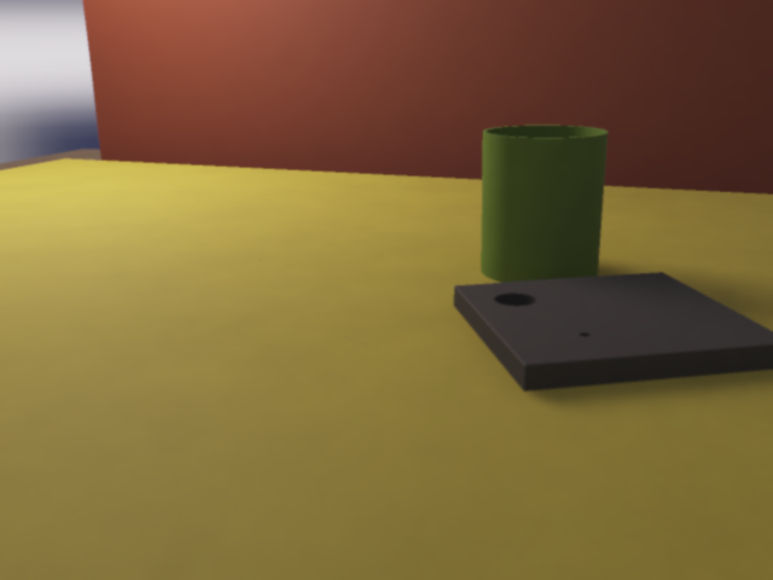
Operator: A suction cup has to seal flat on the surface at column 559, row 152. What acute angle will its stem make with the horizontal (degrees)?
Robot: 0
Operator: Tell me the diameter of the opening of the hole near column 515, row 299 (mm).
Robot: 22
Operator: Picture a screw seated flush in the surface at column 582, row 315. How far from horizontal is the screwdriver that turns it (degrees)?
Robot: 90
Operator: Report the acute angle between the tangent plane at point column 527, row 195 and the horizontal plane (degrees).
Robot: 90
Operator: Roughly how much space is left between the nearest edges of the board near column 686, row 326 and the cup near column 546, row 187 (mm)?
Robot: 21
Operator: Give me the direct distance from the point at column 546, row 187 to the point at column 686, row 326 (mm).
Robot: 123
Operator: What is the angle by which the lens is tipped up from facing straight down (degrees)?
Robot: 73
